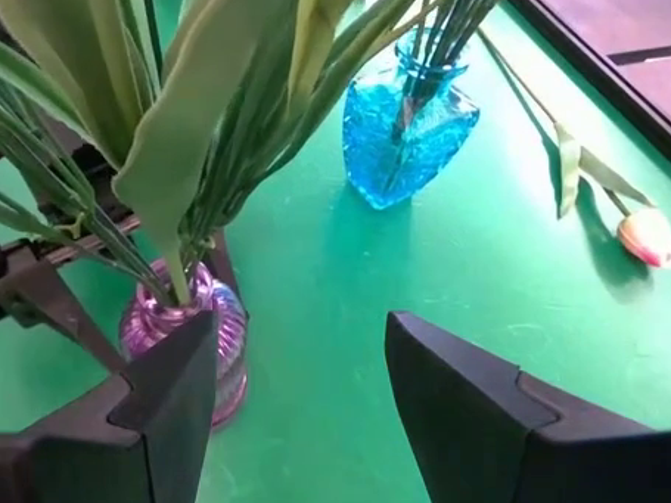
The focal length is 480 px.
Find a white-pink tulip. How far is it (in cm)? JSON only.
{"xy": [643, 236], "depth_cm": 35.2}
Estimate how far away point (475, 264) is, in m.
0.36
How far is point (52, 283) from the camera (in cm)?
23.8
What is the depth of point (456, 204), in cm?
39.1
